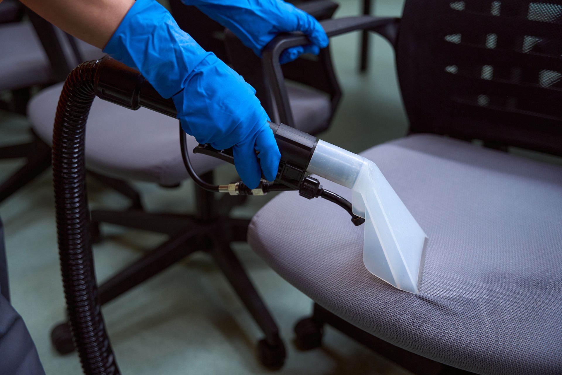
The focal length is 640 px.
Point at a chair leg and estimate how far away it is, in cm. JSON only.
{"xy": [152, 263], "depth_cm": 120.0}
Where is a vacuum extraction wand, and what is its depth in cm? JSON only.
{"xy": [292, 174], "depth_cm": 78.1}
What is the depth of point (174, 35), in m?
0.746
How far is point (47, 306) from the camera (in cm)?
124.0
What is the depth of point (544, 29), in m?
0.949
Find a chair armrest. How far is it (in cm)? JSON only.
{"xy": [302, 39], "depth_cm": 98.2}
